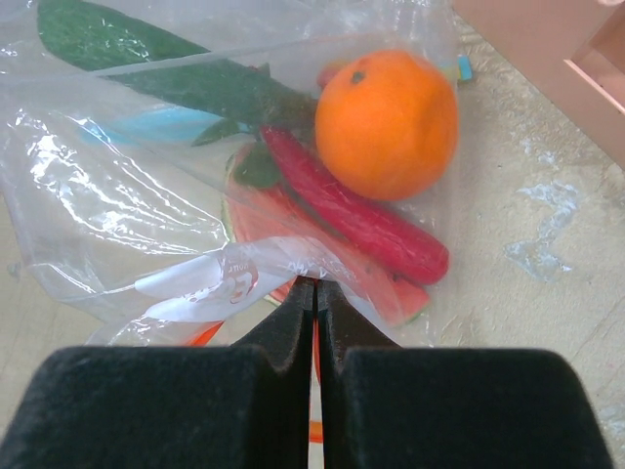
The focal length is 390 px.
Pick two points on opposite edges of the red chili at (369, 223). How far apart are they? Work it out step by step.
True size ~ 13.7 cm
Endpoints: (270, 151), (442, 276)
Size in pixels = sqrt((442 - 270)**2 + (276 - 151)**2) = 213 px
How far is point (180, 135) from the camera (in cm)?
28.4
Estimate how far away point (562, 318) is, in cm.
22.6
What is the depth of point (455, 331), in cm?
24.2
